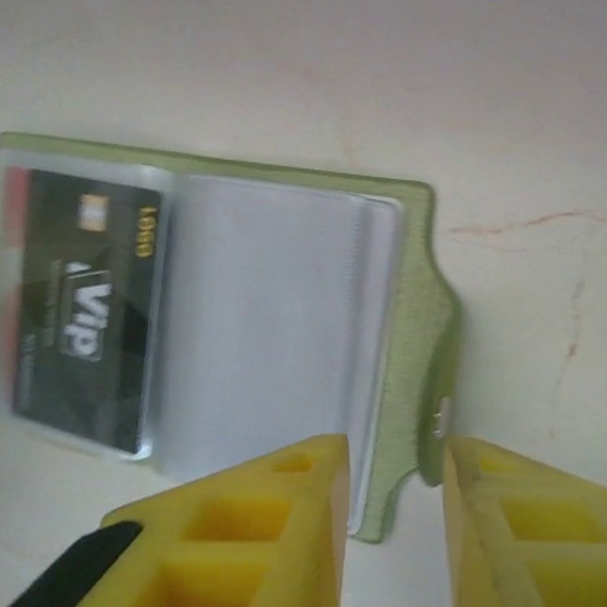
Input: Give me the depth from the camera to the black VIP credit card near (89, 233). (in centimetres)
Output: 18.3 cm
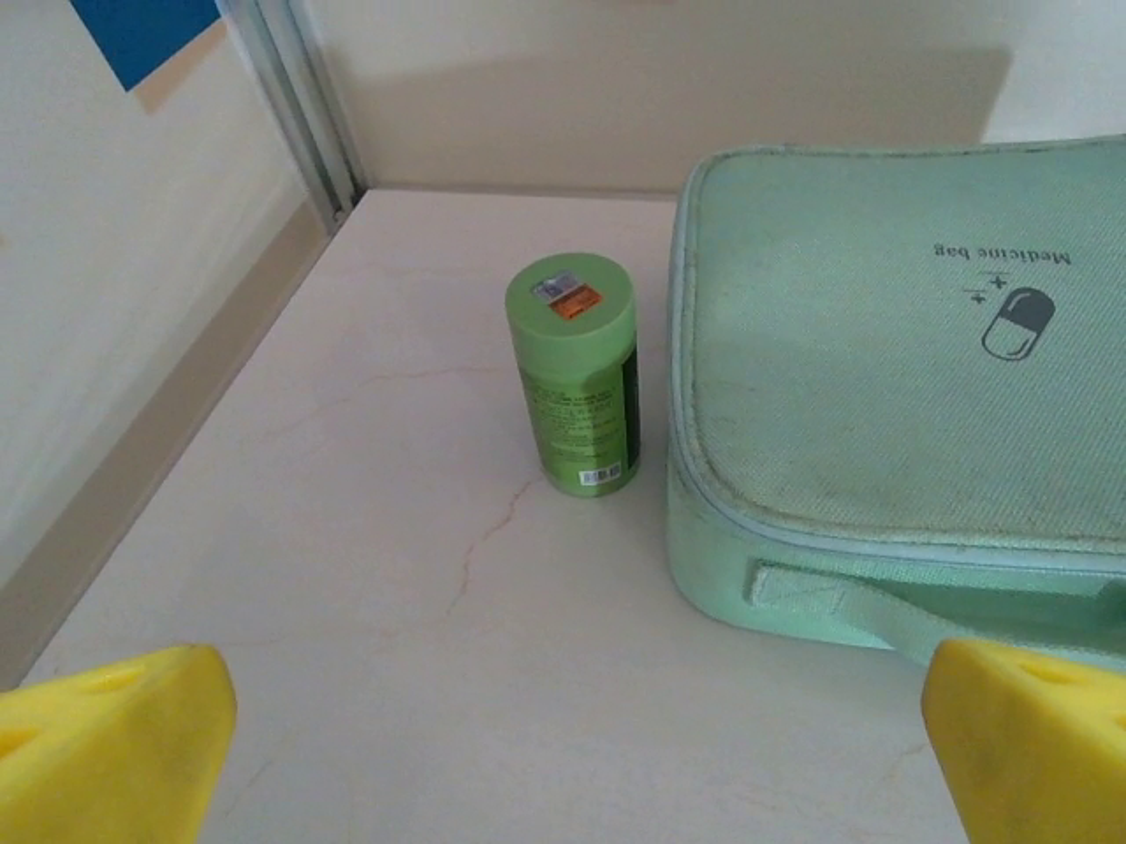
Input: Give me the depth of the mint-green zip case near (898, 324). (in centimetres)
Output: 26.1 cm
